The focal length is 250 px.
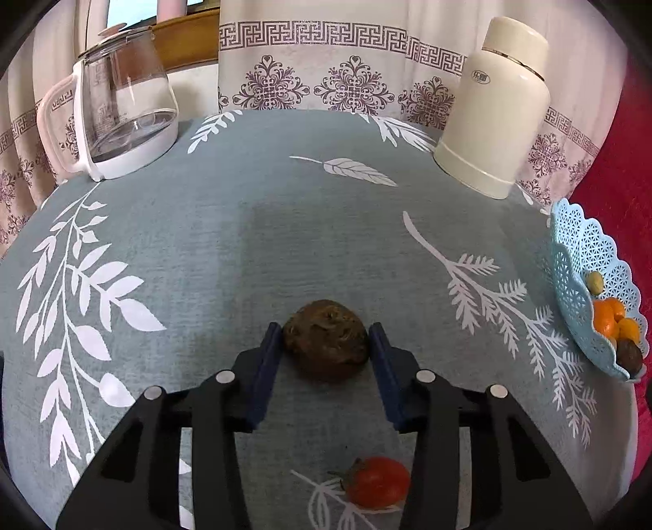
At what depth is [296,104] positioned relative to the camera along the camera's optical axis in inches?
15.75

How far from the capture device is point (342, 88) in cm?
38.1

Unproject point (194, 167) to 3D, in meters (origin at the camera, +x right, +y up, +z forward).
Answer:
(-0.138, 0.105, 0.226)

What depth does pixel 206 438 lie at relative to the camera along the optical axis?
4.9 cm

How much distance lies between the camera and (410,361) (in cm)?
8.8

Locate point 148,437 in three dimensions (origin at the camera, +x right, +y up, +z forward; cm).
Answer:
(-4.9, -4.7, 4.4)

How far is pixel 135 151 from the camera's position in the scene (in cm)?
21.6

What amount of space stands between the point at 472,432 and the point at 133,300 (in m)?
0.189

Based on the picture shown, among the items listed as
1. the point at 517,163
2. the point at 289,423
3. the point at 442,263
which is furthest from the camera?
the point at 517,163

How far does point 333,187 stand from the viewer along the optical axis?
213 millimetres

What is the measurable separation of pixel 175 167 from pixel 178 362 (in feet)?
0.715

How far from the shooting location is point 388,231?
185 millimetres

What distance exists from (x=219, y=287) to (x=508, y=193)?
364mm

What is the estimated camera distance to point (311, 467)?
0.087 meters

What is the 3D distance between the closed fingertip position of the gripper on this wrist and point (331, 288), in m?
0.030

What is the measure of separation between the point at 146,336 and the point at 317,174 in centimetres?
19.5

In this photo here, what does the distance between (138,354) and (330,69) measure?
19.26 inches

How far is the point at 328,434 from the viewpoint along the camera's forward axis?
98 millimetres

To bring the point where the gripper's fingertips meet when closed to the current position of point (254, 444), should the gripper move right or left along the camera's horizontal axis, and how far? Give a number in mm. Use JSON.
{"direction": "left", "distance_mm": 32}

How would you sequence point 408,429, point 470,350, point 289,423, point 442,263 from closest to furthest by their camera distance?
point 408,429 → point 289,423 → point 470,350 → point 442,263

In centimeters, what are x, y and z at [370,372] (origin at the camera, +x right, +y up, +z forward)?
(2.4, -5.4, 12.0)

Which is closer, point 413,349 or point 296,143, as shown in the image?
point 413,349

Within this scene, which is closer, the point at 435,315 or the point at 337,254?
the point at 435,315

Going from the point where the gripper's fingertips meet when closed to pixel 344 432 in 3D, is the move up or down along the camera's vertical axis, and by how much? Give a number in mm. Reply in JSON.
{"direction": "down", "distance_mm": 43}

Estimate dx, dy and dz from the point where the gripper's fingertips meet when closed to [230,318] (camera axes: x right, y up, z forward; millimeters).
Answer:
(-52, 6, 0)

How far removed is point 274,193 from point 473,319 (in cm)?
18.1

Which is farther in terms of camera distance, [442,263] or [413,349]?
[442,263]
